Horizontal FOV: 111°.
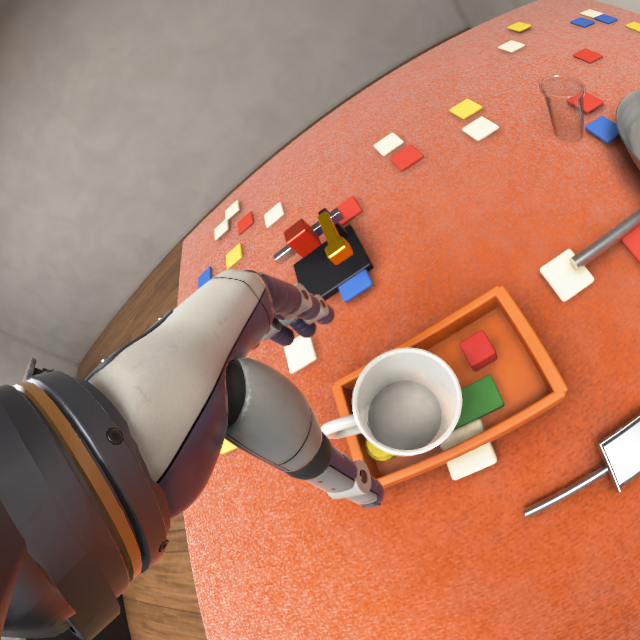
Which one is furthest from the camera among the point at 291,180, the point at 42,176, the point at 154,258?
the point at 154,258

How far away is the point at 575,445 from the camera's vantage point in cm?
22.9

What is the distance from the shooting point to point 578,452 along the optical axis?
0.738 ft

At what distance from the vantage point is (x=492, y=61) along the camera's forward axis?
488 millimetres

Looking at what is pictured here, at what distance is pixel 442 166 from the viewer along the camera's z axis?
46.1cm

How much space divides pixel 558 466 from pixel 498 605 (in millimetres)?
152

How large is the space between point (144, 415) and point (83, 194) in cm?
334.6

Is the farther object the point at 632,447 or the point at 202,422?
the point at 632,447

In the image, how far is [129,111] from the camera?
76.87 inches

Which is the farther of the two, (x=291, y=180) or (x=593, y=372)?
(x=291, y=180)

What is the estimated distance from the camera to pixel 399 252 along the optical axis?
1.465 ft

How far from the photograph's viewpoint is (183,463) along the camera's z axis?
69mm

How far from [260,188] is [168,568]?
210.3cm

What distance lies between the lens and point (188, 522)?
47.6cm

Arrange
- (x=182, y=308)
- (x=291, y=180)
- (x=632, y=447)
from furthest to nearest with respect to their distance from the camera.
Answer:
(x=291, y=180)
(x=632, y=447)
(x=182, y=308)

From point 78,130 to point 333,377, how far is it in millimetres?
2987

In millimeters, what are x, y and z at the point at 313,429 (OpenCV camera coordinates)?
(-2, 39, 112)

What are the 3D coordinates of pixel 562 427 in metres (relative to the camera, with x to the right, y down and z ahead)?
(0.233, 0.103, 0.245)

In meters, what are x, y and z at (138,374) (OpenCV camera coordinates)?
(-0.044, 0.013, 0.071)

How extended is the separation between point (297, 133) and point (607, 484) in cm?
297.4

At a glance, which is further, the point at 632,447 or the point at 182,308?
the point at 632,447

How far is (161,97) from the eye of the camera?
6.434 ft

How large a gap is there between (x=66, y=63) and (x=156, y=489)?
3.071 metres
